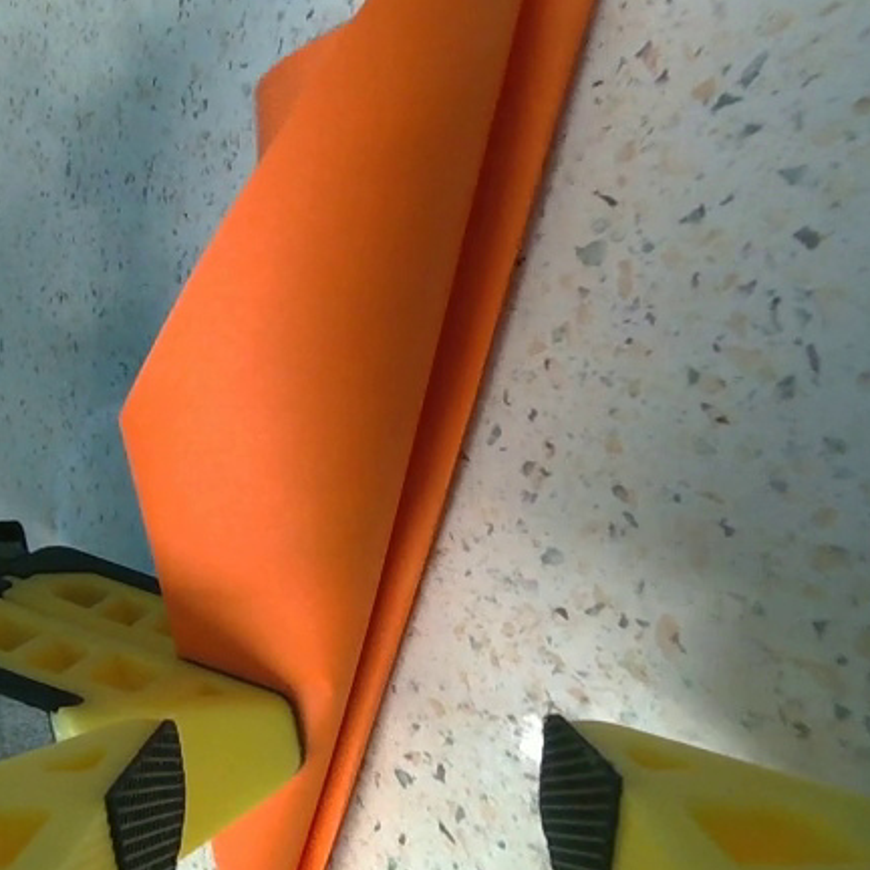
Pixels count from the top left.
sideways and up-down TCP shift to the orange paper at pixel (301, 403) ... Left by 1cm / up by 3cm.
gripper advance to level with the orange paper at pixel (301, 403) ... 4cm.
